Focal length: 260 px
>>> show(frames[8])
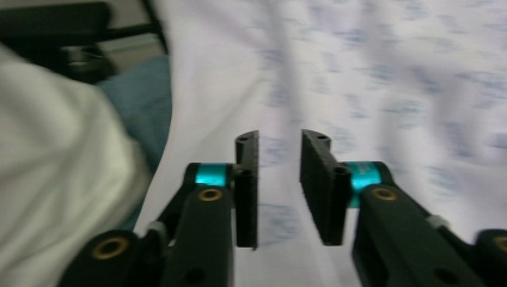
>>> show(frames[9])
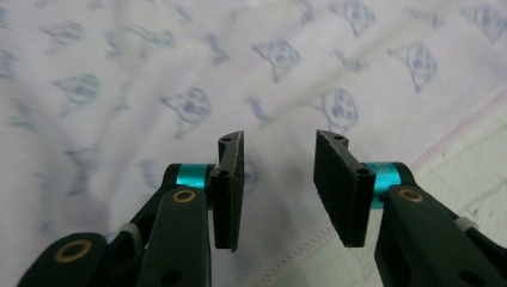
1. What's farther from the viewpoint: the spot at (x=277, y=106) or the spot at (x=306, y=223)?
The spot at (x=277, y=106)
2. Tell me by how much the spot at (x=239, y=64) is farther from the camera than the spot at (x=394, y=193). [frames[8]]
17.6 centimeters
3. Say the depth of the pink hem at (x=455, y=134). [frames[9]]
12.7 centimeters
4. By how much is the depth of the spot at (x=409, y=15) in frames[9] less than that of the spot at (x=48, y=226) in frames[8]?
6.2 centimeters
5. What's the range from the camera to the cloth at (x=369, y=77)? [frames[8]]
22.6 centimeters
